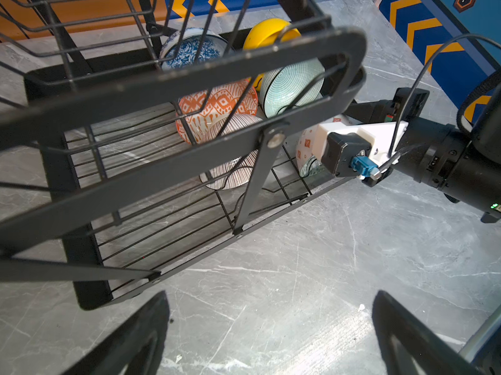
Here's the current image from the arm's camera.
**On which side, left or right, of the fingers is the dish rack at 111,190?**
Left.

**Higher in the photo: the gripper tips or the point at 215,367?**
The gripper tips.

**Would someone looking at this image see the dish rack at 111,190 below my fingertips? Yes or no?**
No.

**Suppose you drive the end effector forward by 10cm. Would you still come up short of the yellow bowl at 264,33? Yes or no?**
Yes.

